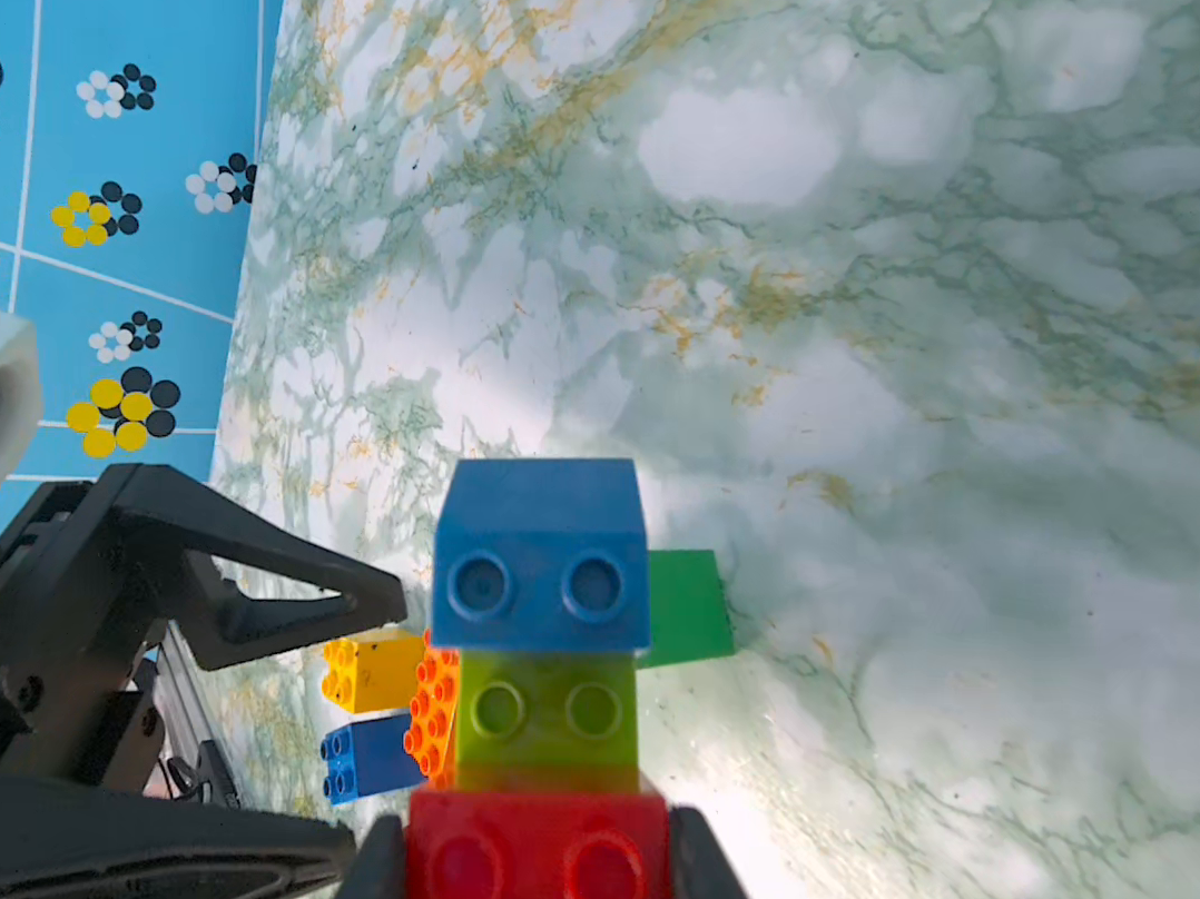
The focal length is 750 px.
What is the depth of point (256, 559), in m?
0.200
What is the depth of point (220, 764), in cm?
56.8
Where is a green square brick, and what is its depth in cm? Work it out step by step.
Location: (542, 708)
Edge pixels: (458, 708), (635, 712)
Size in pixels = √((635 - 458)² + (712 - 708)²) = 177 px
Actual size ≈ 2.4 cm
Distance = focal length × actual size / size in pixels = 750 × 2.4 / 177 = 10.2 cm
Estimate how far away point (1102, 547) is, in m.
0.153
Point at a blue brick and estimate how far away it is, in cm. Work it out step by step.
Location: (542, 545)
Edge pixels: (435, 556), (647, 556)
Size in pixels = 647 - 435 = 212 px
Actual size ≈ 2.9 cm
Distance = focal length × actual size / size in pixels = 750 × 2.9 / 212 = 10.3 cm
